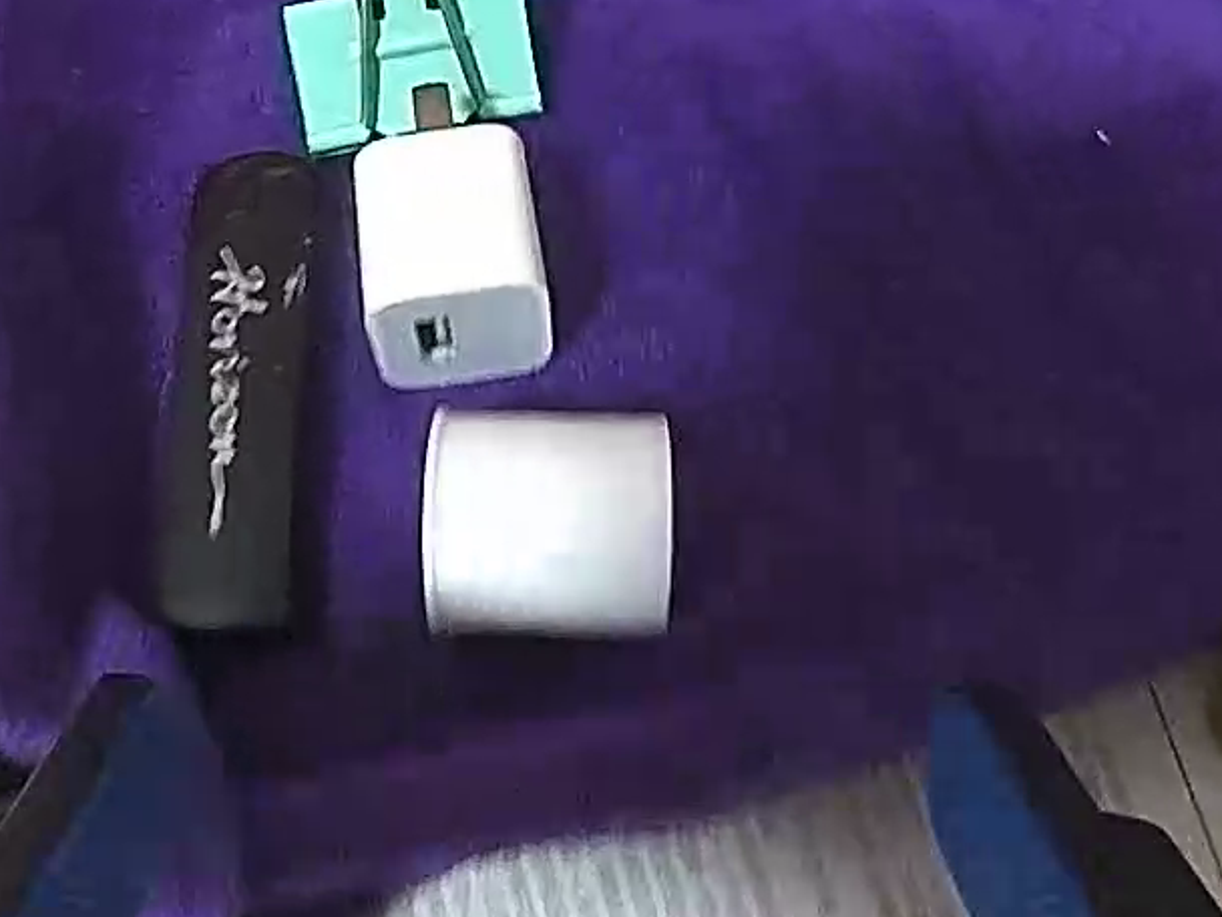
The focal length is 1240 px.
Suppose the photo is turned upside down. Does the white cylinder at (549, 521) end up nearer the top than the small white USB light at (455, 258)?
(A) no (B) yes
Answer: (B)
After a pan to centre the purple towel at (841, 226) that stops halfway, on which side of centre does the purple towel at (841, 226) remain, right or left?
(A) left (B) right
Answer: (B)
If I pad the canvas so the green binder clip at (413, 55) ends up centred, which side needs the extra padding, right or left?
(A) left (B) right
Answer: (A)
